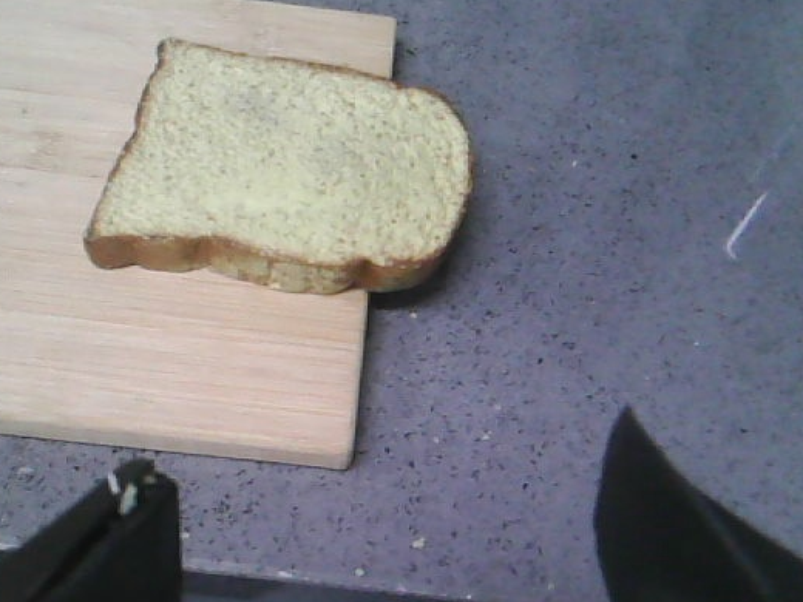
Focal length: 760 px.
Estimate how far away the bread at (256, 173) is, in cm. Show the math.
Physical size ≈ 13.8 cm
Endpoints: (123, 150), (464, 210)
Size in pixels = √((464 − 123)² + (210 − 150)²) = 346 px
Distance from the camera = focal length × physical size ÷ size in pixels = 760 × 13.8 ÷ 346 = 30.3 cm
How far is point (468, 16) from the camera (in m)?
0.42
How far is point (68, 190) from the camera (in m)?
0.31
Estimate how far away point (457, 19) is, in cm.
42.0
